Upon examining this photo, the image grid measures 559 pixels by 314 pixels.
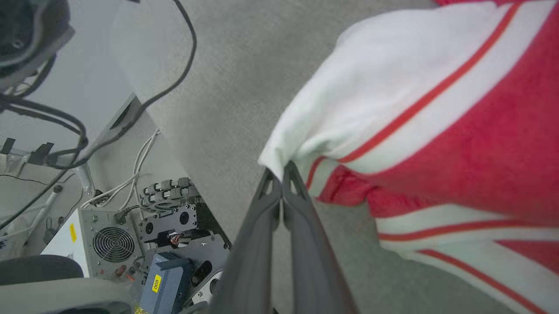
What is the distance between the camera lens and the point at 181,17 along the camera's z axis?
235 millimetres

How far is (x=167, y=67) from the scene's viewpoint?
0.772 feet

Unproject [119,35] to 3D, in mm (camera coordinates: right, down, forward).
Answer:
(-237, -178, 310)

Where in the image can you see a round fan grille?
(113,244)

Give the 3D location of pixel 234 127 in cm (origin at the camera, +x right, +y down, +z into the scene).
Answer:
(-3.6, -2.2, 17.6)

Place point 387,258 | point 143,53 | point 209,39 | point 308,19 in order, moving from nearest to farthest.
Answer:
point 387,258 → point 308,19 → point 209,39 → point 143,53

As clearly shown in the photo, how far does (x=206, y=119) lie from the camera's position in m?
0.19

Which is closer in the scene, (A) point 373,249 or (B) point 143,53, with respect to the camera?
(A) point 373,249

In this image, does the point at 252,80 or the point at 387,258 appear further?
the point at 252,80

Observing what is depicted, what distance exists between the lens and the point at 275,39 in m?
0.17

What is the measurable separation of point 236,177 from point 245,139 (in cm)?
3.2

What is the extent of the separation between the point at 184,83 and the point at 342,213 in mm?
193

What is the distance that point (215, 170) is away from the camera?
7.23 inches

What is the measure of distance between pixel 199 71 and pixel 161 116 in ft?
0.22

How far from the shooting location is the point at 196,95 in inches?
8.00

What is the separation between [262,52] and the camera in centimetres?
17.0

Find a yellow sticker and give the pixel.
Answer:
[156,283]

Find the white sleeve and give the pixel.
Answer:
(393, 87)

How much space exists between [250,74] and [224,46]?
4.8 cm

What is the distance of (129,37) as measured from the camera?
11.49 inches
